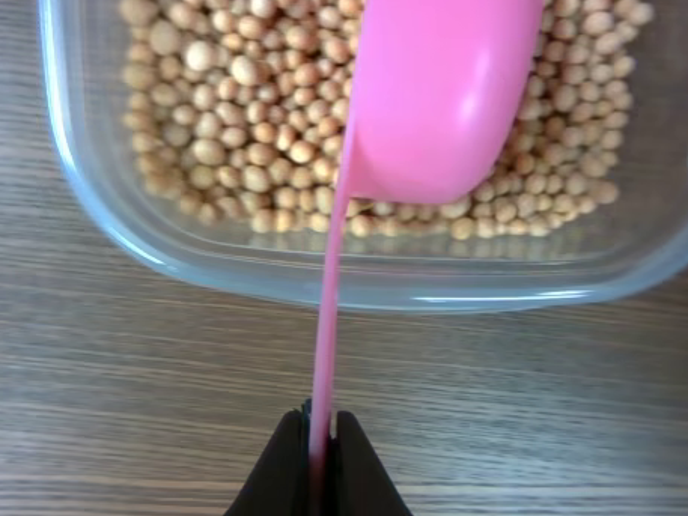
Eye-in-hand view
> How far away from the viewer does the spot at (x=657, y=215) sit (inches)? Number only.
5.0
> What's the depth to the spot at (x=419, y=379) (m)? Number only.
0.199
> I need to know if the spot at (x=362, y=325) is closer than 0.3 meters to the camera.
yes
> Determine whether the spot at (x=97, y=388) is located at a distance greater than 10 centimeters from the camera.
yes
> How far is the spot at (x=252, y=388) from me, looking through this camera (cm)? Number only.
19.1
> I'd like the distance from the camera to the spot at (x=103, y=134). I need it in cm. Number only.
10.3
